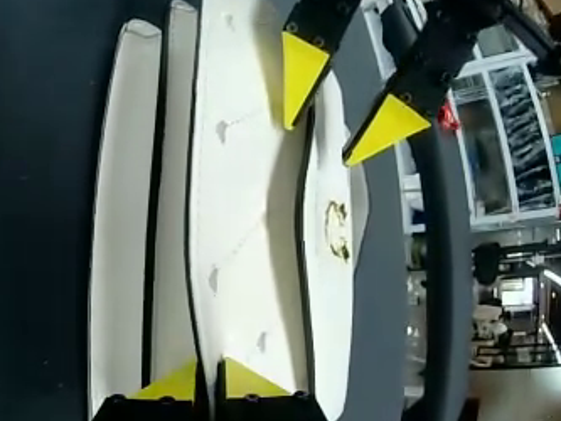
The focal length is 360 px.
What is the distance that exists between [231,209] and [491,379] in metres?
5.297

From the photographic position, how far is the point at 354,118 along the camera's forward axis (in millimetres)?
375

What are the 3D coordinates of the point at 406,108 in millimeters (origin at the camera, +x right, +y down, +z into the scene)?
(51, -40, 132)

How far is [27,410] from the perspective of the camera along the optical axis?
0.089 meters

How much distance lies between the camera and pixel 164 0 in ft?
0.573

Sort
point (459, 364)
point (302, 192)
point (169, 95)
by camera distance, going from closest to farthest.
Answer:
point (302, 192) < point (169, 95) < point (459, 364)

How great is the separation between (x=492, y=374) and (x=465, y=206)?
398.4 cm

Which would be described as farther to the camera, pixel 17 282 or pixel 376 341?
pixel 376 341

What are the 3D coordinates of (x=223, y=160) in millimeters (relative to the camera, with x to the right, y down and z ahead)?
(-17, -15, 107)

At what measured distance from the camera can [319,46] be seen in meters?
0.127

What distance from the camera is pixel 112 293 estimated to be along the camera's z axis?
4.97 inches

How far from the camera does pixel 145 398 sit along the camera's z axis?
0.078 m

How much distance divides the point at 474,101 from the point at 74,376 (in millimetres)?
3450

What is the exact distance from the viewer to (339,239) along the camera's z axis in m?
0.165

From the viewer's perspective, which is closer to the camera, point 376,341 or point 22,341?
point 22,341

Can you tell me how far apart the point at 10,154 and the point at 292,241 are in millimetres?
112

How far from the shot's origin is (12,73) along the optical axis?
102 mm

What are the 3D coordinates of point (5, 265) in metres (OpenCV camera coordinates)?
(-0.093, 0.018, 0.095)

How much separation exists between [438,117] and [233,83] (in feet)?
3.529

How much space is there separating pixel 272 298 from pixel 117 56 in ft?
0.420

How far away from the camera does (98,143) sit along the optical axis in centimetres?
13.3

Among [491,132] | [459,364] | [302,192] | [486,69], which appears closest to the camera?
[302,192]
